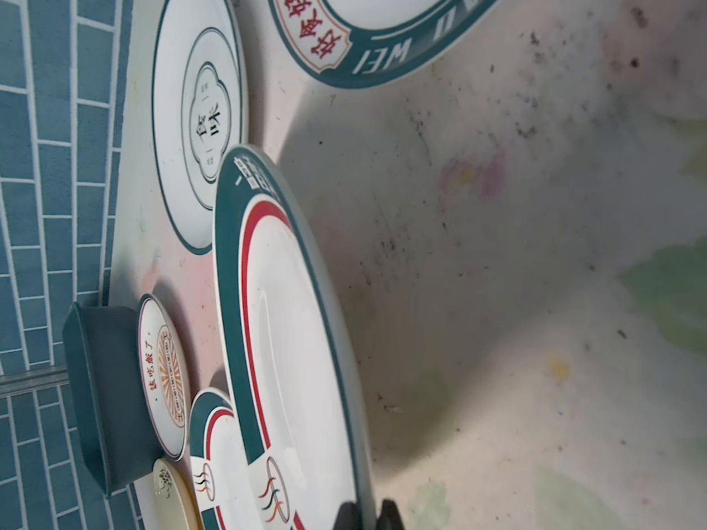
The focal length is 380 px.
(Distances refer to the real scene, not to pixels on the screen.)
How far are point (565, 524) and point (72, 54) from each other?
0.621 meters

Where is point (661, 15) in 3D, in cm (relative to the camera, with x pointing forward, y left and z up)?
(10.1, -7.9, 5.9)

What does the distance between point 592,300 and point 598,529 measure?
0.229ft

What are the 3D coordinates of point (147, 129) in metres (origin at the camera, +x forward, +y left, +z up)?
(0.445, 0.230, 0.139)

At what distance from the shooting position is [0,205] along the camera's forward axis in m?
0.554

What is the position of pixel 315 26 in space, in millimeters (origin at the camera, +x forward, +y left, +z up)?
(189, 17, 103)

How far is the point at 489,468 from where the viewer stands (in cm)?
14.0

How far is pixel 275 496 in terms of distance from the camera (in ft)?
0.608

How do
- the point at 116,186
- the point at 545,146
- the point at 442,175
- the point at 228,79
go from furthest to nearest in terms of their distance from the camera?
the point at 116,186 > the point at 228,79 > the point at 442,175 > the point at 545,146

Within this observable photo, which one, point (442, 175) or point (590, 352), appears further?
point (442, 175)

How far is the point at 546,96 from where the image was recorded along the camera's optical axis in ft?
0.401

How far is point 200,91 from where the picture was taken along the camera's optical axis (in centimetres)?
31.2

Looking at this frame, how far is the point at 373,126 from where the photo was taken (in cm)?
18.0

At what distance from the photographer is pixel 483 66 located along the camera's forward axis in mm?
138

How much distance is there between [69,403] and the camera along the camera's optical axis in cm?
83.7

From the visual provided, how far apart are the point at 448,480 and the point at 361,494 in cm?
9.7

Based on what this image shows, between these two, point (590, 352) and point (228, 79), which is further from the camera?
point (228, 79)

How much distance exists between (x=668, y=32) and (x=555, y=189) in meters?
0.042

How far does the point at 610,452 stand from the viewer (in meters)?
0.109

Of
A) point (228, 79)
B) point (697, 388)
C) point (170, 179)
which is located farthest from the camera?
point (170, 179)

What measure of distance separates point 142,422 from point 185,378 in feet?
0.558

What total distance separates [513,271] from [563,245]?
0.058 ft

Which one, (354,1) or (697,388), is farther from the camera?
(354,1)
